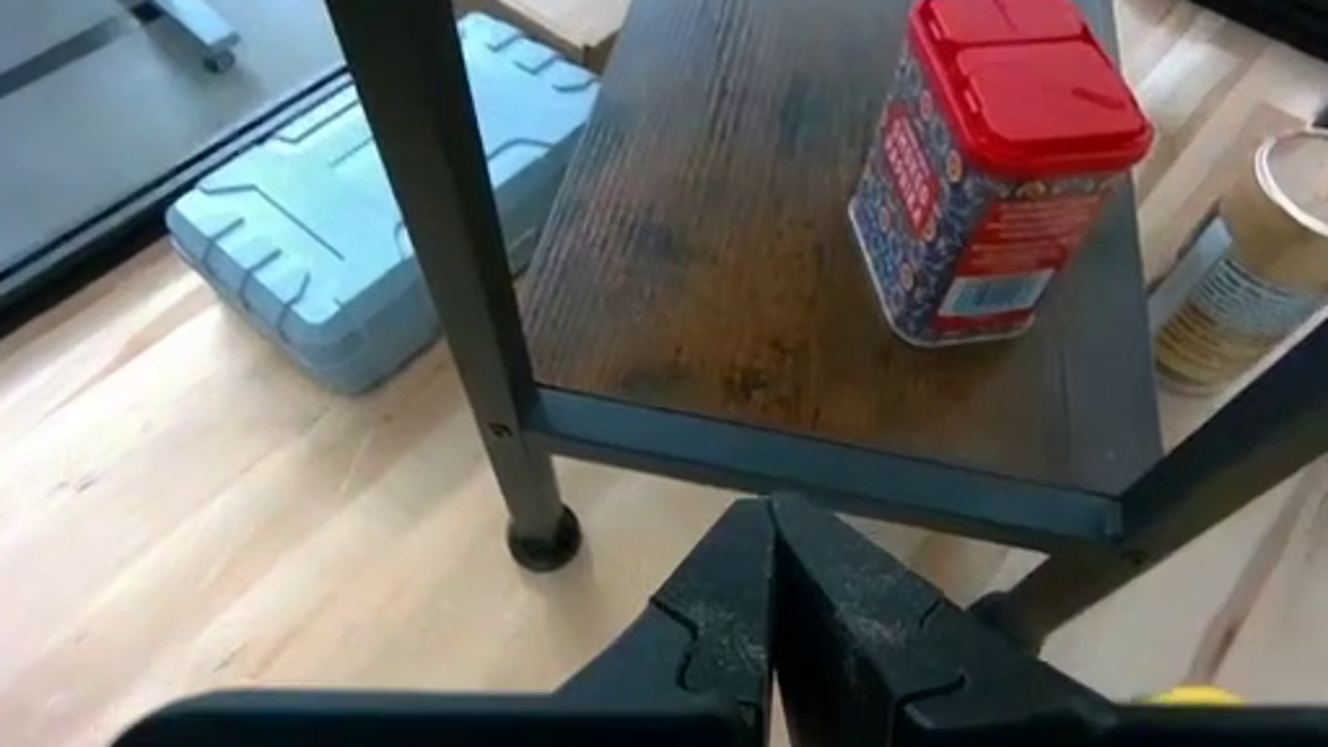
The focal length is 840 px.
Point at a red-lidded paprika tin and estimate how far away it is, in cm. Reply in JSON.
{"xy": [1012, 130], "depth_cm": 20.1}
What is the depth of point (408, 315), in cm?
36.1
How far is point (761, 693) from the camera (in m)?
0.062
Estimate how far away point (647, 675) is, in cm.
6.2
